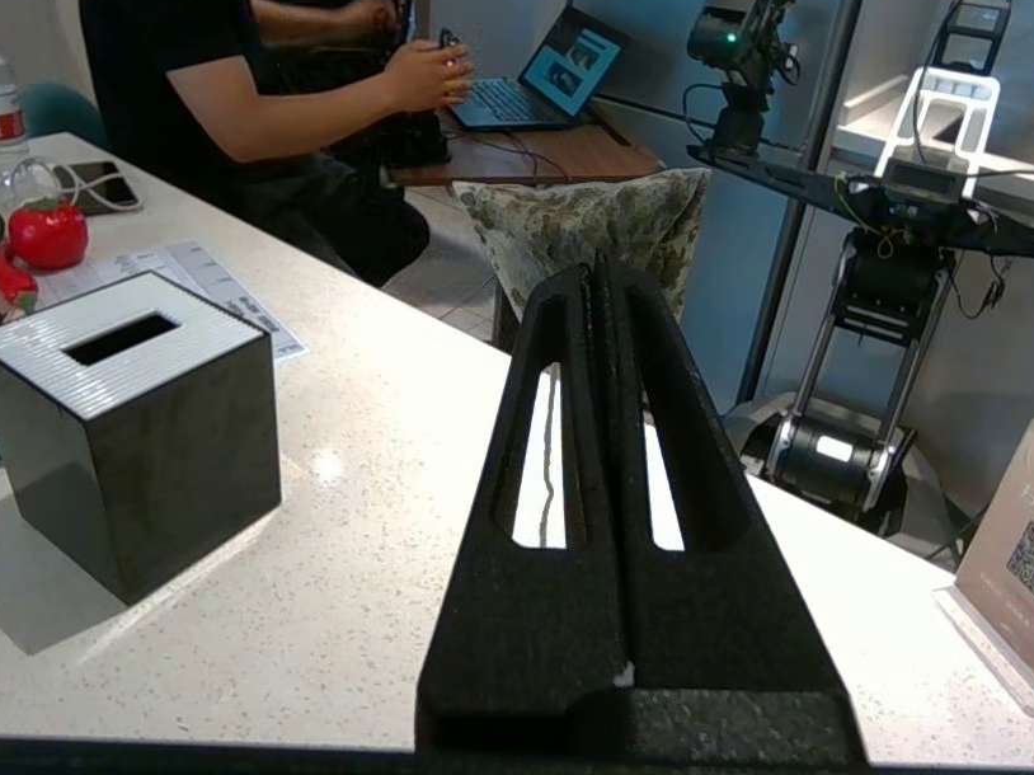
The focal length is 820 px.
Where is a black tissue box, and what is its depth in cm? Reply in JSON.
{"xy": [125, 376], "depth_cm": 48.4}
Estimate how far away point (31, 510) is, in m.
0.563
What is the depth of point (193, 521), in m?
0.550
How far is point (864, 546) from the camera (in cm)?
64.0
